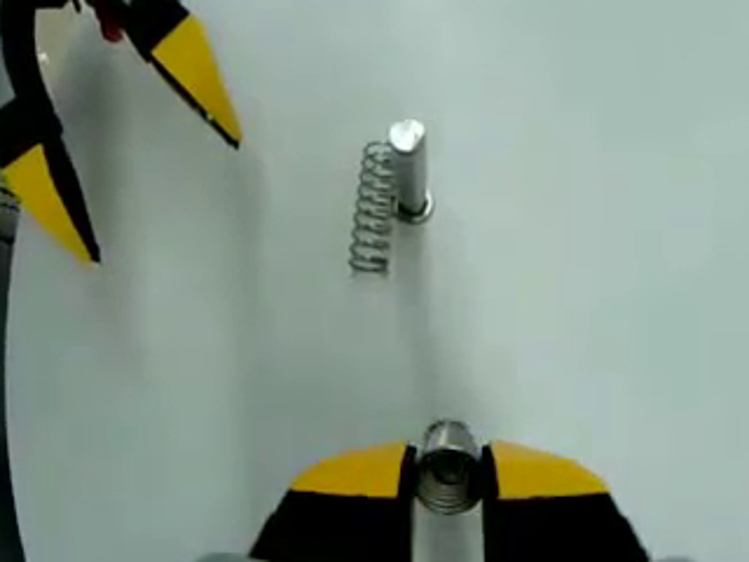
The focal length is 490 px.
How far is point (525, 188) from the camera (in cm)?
21.0
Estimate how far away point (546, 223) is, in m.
0.20
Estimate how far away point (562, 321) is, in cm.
18.9
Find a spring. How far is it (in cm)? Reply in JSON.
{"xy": [378, 183], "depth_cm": 20.4}
